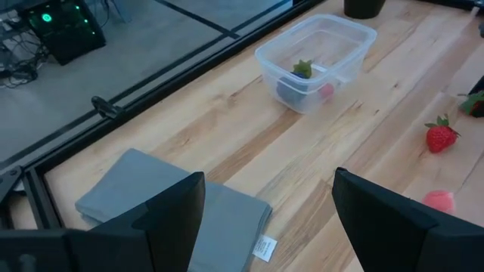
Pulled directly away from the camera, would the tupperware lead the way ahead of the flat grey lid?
yes

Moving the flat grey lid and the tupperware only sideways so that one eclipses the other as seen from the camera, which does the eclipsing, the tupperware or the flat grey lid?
the flat grey lid

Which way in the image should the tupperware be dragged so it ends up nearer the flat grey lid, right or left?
left

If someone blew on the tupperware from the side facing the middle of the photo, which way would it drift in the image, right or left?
right

